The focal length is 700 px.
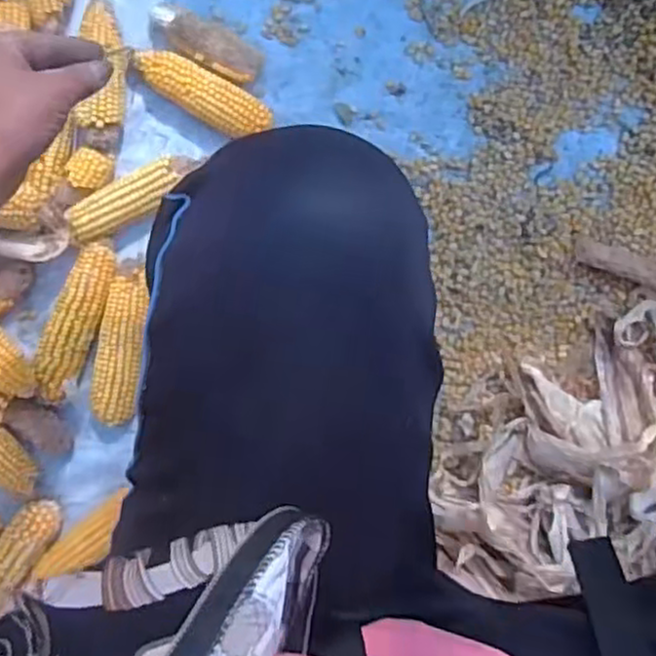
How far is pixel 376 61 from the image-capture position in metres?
0.741

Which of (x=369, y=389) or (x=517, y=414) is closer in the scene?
(x=369, y=389)

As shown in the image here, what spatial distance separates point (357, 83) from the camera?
74.2 cm

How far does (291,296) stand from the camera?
333 millimetres

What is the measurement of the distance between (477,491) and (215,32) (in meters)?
0.547

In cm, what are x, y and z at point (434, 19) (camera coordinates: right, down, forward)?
(11.9, -34.7, 74.4)

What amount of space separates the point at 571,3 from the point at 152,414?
64.9cm

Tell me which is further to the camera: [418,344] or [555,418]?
[555,418]

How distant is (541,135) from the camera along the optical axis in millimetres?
758

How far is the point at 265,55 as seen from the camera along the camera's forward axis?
28.59 inches

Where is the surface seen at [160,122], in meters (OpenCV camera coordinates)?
(-0.184, -0.230, 0.746)

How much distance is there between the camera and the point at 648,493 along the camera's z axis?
30.46 inches

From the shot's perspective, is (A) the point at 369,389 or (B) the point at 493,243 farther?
(B) the point at 493,243

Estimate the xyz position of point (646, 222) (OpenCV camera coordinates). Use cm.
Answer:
(35.6, -12.3, 78.0)

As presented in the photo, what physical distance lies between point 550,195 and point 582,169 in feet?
0.156

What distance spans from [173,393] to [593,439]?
0.559m

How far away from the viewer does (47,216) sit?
0.693 meters

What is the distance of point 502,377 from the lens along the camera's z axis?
2.605ft

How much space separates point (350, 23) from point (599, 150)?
313 mm

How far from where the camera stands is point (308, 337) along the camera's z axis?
0.335 m

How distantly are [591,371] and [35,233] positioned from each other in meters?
0.614
